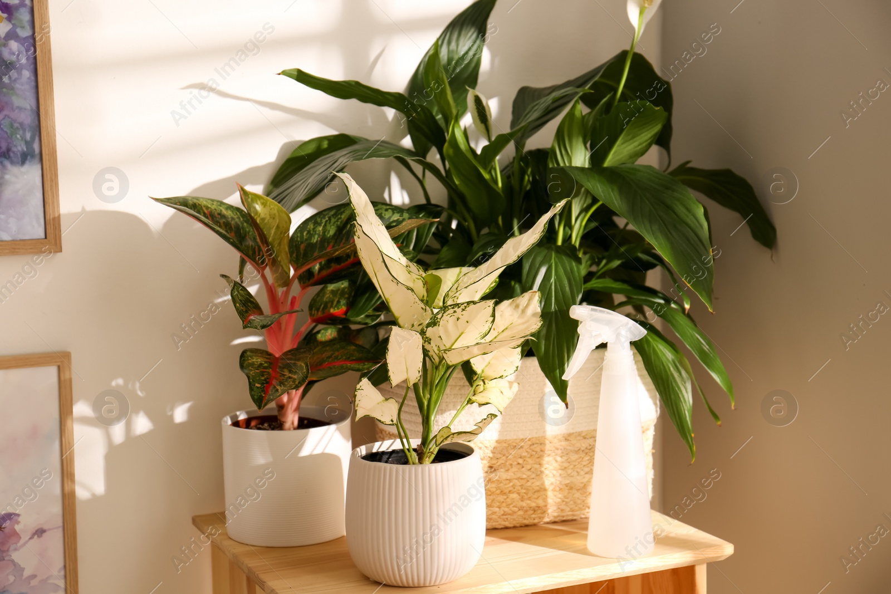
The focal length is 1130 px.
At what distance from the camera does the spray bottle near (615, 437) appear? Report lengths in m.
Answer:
1.028
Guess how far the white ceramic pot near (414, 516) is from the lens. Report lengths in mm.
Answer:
940
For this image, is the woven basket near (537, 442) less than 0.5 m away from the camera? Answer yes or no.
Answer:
no
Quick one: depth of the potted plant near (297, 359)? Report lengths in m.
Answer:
1.007
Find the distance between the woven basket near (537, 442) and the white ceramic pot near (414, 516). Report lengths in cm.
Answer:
18.1
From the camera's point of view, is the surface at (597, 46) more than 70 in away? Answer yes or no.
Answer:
no
